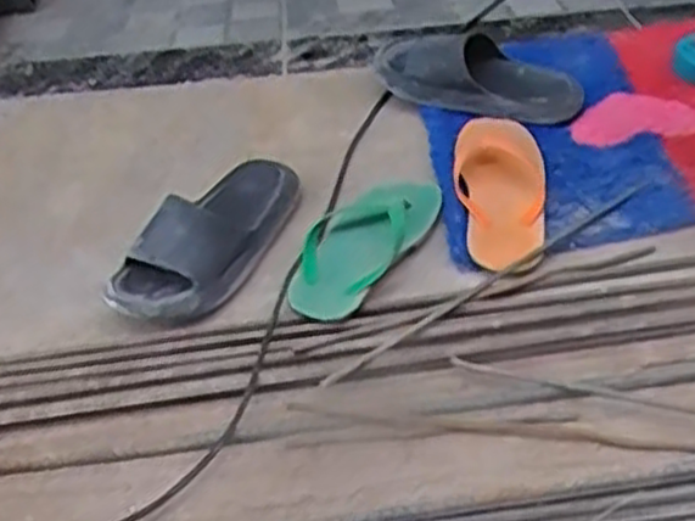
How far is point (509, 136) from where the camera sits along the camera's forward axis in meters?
1.109

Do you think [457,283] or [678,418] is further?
[457,283]

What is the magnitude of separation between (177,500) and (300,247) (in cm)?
36.5

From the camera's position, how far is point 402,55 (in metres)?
1.205

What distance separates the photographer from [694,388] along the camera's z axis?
2.654 feet

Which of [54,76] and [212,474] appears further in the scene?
[54,76]

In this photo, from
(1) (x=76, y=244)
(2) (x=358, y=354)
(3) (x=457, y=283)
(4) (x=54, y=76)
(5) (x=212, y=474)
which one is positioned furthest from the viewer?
(4) (x=54, y=76)

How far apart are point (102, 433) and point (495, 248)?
44.5 centimetres

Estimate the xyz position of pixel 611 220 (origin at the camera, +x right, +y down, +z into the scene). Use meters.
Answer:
(0.296, -0.044, 1.008)

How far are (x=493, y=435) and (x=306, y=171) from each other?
46.1 centimetres

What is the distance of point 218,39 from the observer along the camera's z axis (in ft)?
5.000

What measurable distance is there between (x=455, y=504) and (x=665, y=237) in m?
0.446

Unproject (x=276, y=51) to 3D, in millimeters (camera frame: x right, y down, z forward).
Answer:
(-110, -327, 1424)

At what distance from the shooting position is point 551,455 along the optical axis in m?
0.750

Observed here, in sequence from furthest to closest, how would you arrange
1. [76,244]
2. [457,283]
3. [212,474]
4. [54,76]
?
[54,76]
[76,244]
[457,283]
[212,474]

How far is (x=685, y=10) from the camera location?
1399mm

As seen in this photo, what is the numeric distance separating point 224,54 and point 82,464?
2.623 ft

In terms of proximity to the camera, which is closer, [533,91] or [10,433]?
[10,433]

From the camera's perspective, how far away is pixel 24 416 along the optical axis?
0.867 meters

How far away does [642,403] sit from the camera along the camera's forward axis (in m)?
0.804

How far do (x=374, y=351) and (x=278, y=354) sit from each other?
95 mm

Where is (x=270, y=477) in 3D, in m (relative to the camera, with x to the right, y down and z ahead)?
(-0.064, 0.183, 0.770)

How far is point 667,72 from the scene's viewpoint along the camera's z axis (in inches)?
47.26
